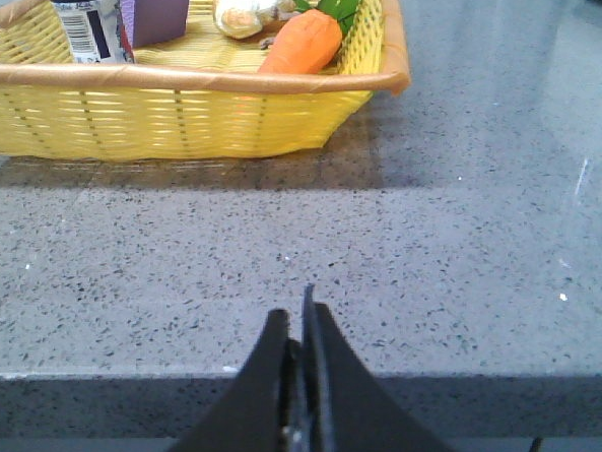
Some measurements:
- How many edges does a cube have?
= 12 edges
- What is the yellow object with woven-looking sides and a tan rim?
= A basket
- How far from the camera would you say the yellow basket @ (172, 109) is? [m] Round it.
= 0.24
- Need depth of the toy carrot @ (304, 39) from the camera. [m] Round it.
= 0.33
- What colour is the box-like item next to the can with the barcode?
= Purple
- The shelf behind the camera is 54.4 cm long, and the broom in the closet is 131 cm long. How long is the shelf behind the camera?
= The shelf behind the camera is 54.4 cm long.
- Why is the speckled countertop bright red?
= The speckled countertop isn't red; it is grey.
- Let me know the depth of the surface at (17, 55). [m] Round it.
= 0.36
